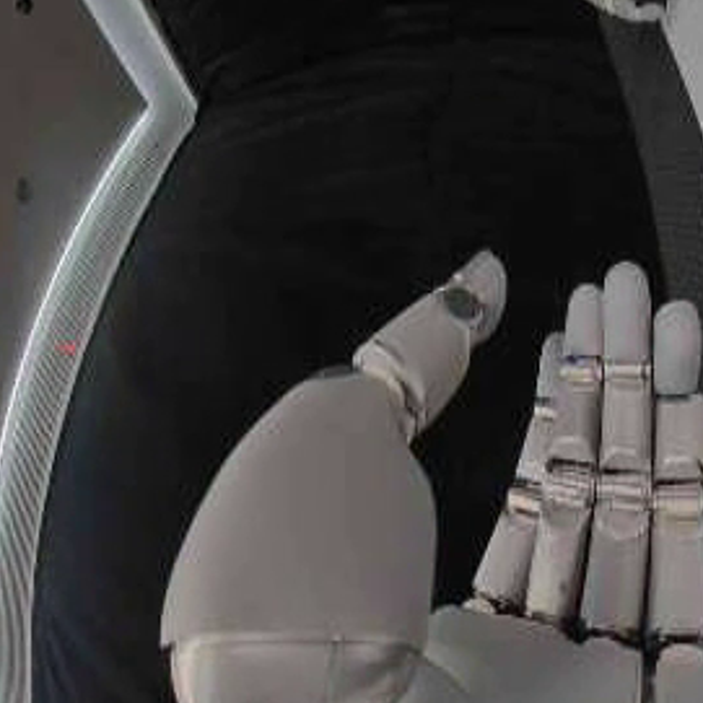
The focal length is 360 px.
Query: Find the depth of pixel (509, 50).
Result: Roughly 105.0cm from the viewpoint.
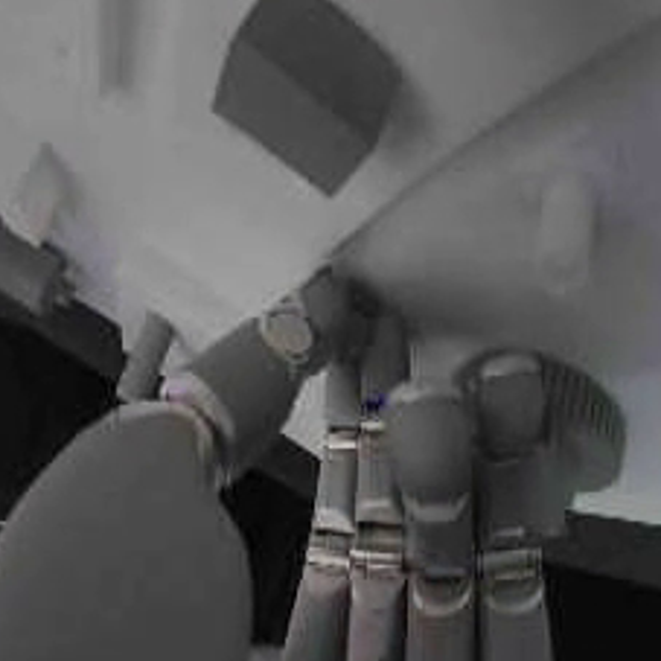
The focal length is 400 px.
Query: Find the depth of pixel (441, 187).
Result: Roughly 8.3cm from the viewpoint.
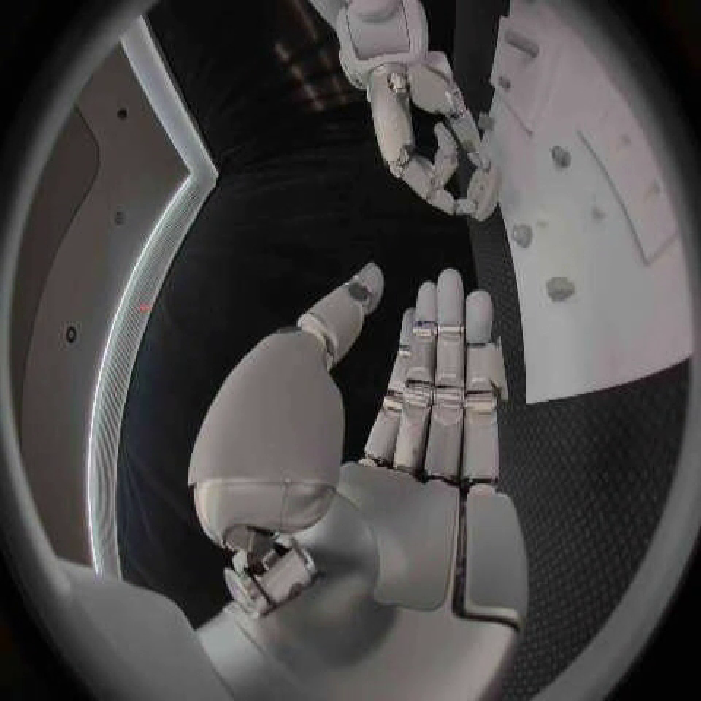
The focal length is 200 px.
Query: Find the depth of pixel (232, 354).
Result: Roughly 80.1cm from the viewpoint.
